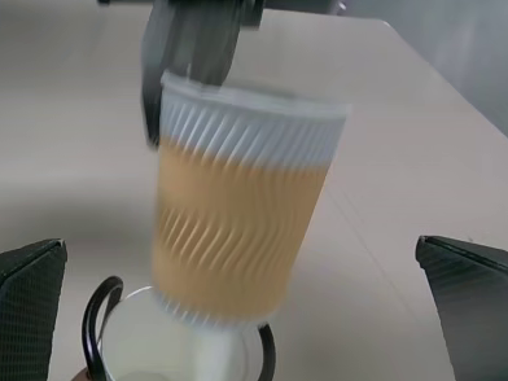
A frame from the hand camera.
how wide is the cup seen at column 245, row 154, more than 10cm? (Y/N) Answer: N
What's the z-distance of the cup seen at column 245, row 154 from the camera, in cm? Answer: 16.0cm
